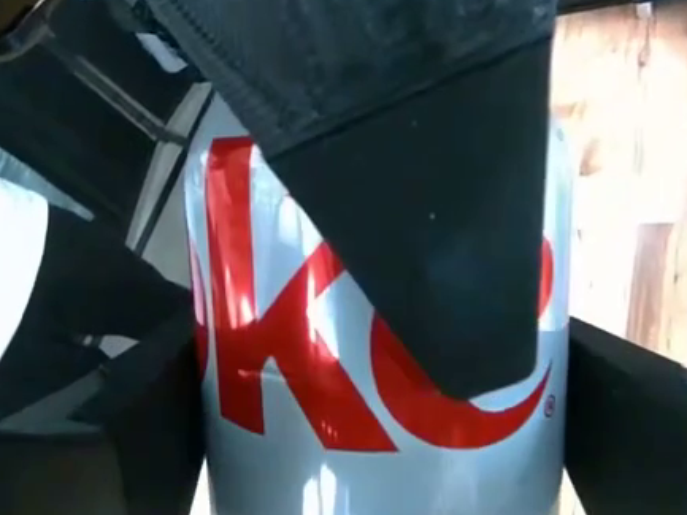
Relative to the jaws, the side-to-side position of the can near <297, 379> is 16mm to the left.
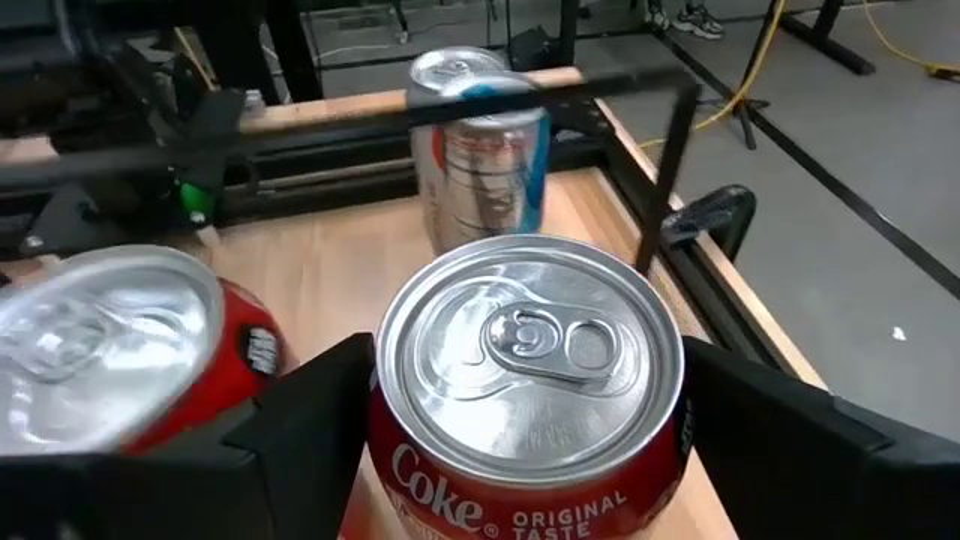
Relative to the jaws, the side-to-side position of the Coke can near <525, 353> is 4mm to the left.
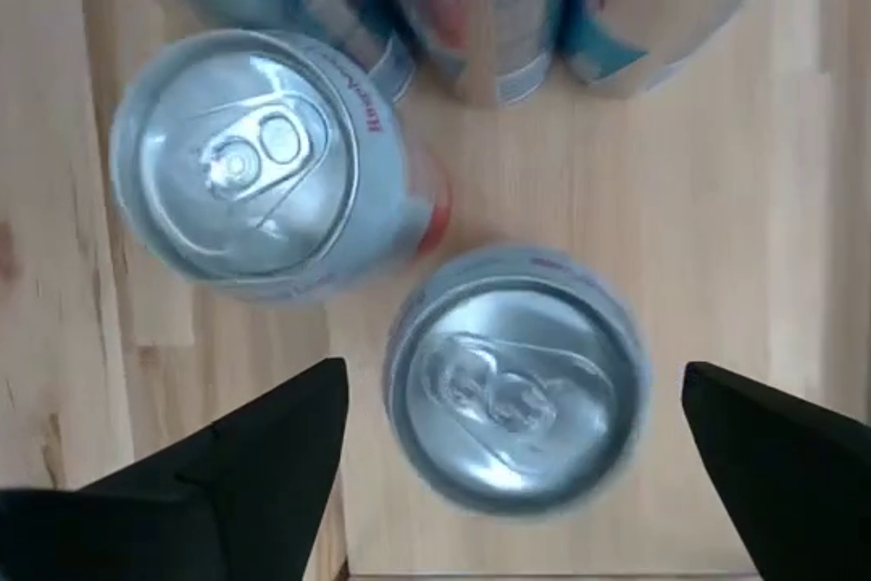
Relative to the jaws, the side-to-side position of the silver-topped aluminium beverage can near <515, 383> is 3mm to the left.
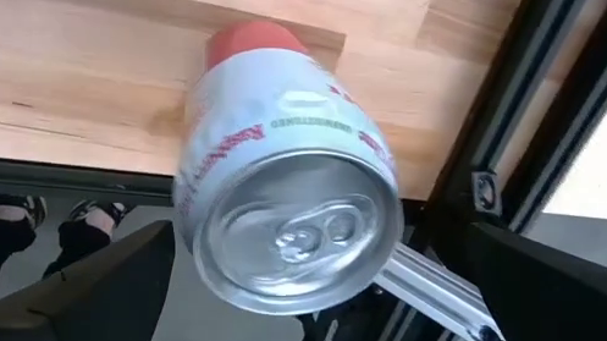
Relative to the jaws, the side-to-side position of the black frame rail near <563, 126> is 157mm to the right.
